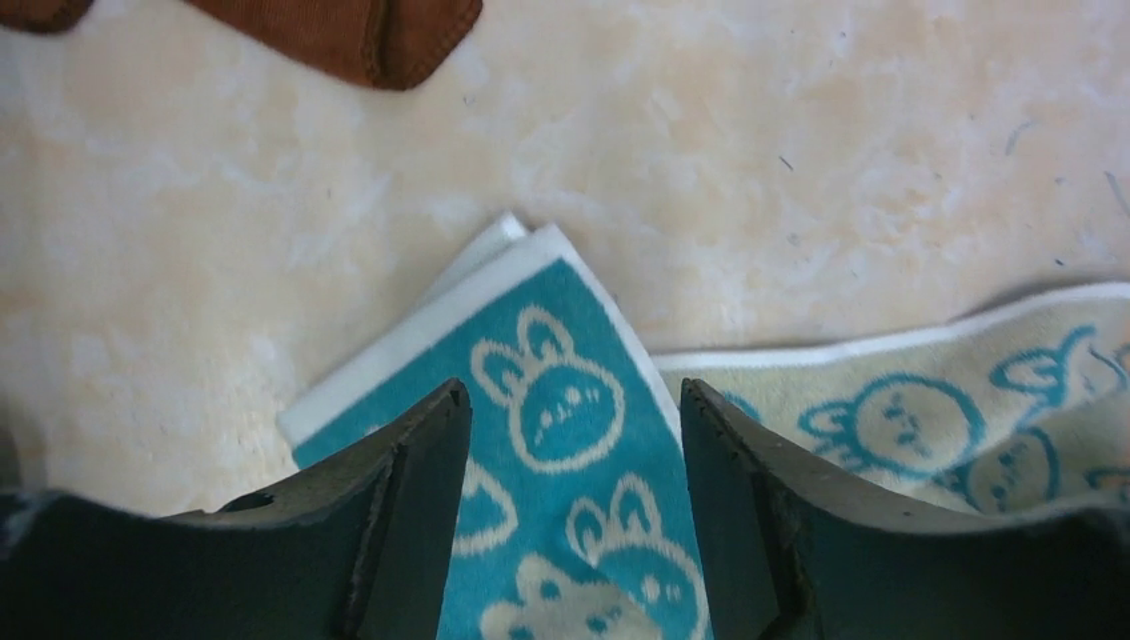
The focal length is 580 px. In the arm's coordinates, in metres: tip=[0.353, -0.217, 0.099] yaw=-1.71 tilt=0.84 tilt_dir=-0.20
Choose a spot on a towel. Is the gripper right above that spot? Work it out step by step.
Towel: pixel (574, 552)
Spot straight below the gripper: (562, 367)
Gap right in the picture ≈ 0.005 m
Gap up in the picture ≈ -0.071 m
Picture right, in the arm's axes = (cos(yaw), sin(yaw)) = (cos(-1.71), sin(-1.71)) = (-0.139, -0.990)
Picture up, in the arm's axes = (-sin(yaw), cos(yaw)) = (0.990, -0.139)
Move = gap right · picture right + gap up · picture up = 0.005 · (-0.139, -0.990) + (-0.071) · (0.990, -0.139) = (-0.071, 0.005) m
Target = tip + move = (0.353, -0.217) + (-0.071, 0.005) = (0.282, -0.212) m
Length of the move = √((-0.071)² + 0.005²) = 0.071 m
Lined up (within 0.02 m)? 0.071 ≥ 0.02, so no
